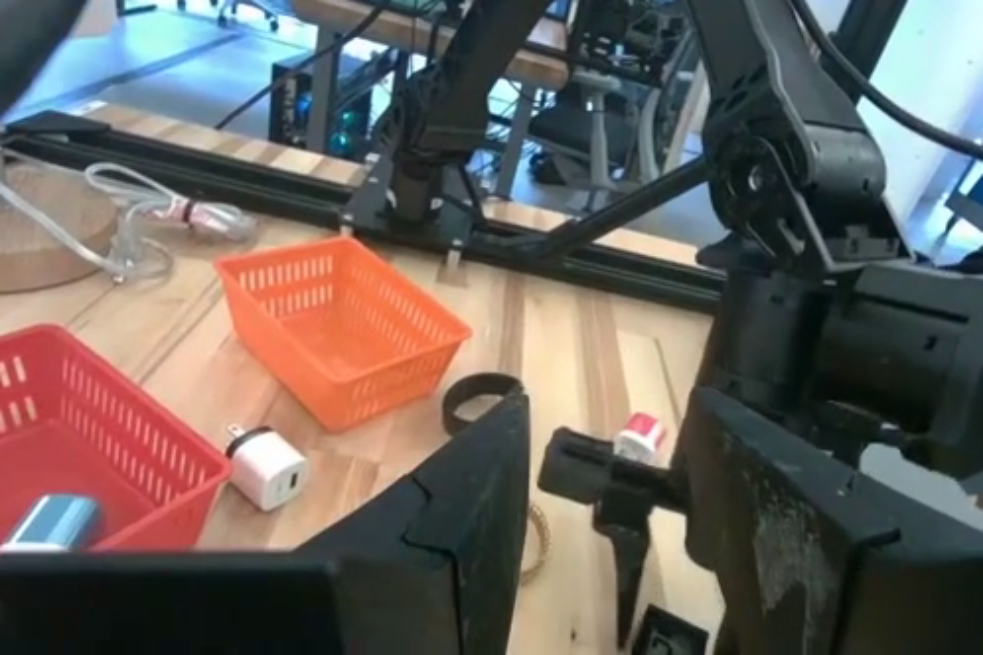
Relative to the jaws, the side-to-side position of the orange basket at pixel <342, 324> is 18 cm to the left.
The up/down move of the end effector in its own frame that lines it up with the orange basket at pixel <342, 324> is 13 cm down.
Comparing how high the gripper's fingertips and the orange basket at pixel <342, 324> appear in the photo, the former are lower.
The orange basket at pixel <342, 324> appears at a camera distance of 51 cm.
